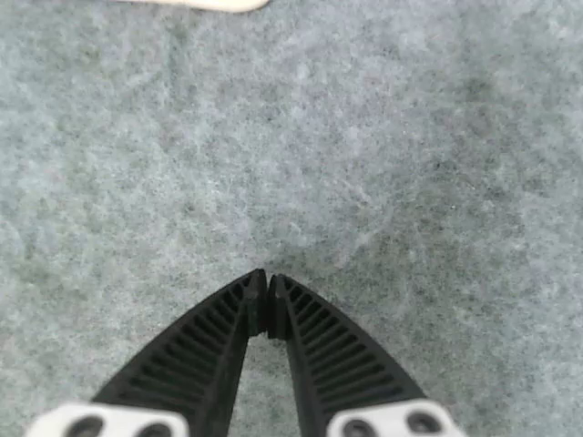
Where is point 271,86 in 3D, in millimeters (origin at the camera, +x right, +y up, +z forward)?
(-7, 51, 165)

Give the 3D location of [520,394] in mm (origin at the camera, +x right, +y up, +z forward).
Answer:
(89, -69, 159)

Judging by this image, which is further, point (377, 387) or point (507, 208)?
point (507, 208)

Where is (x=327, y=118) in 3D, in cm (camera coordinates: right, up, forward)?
(1.6, 3.8, 16.4)

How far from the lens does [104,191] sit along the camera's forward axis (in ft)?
0.53

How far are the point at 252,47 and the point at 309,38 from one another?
0.02m

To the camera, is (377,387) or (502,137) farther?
(502,137)

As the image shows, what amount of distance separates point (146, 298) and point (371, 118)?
0.367ft

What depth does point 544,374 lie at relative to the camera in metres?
0.16

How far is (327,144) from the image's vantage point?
0.533 feet

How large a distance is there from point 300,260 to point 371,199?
3.7 cm

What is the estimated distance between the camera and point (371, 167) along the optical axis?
0.531ft

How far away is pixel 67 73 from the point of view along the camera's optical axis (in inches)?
6.43

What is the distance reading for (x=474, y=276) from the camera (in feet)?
0.53

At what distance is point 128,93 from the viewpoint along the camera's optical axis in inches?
6.45

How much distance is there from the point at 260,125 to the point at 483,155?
0.09 meters

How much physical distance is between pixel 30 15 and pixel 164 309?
0.13 m

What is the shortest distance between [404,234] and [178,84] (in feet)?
0.35

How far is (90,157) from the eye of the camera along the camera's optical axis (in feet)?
0.53

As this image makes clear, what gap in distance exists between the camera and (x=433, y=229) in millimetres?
162

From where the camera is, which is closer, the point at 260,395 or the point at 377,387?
the point at 377,387
